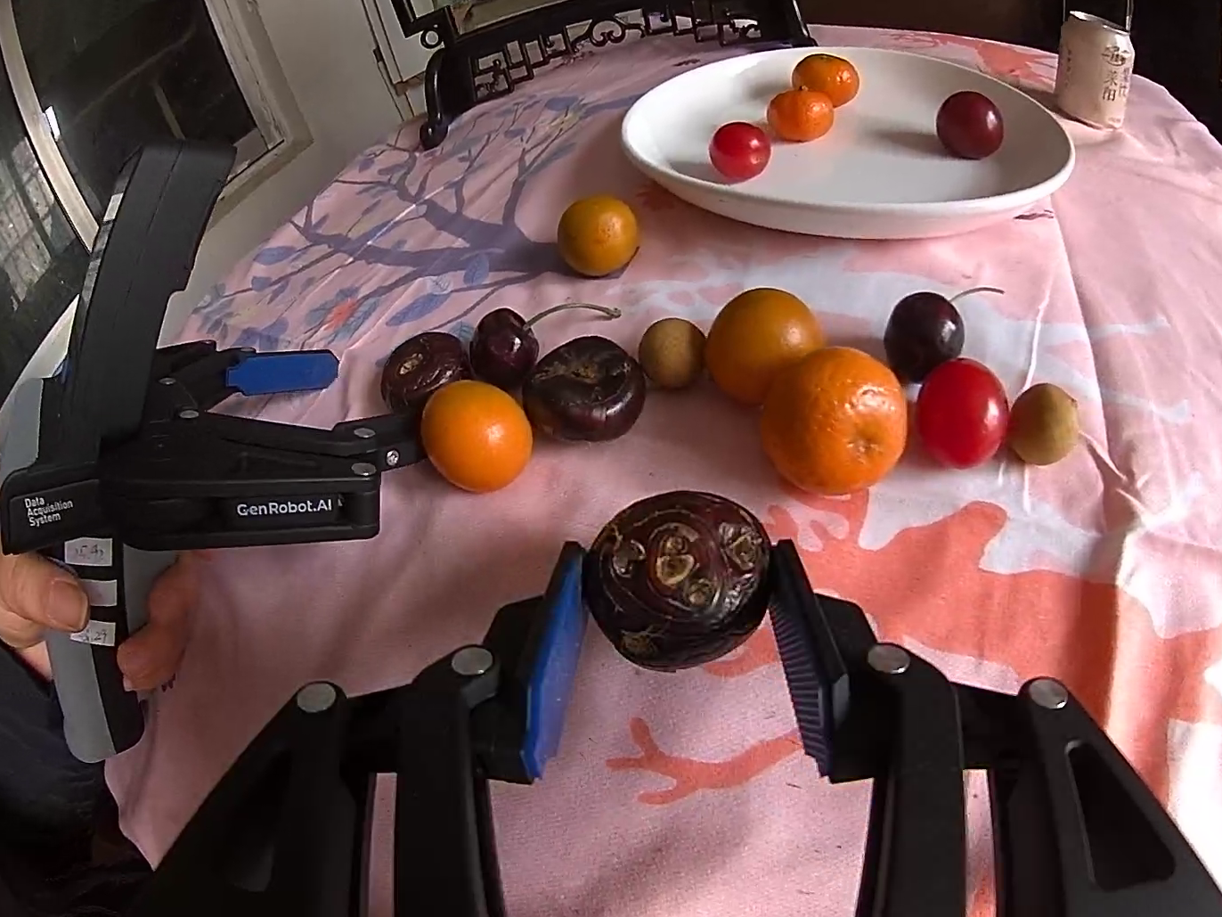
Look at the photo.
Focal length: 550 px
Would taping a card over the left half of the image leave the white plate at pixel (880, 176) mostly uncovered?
yes

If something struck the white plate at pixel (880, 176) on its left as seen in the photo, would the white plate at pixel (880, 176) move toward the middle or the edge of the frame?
the edge

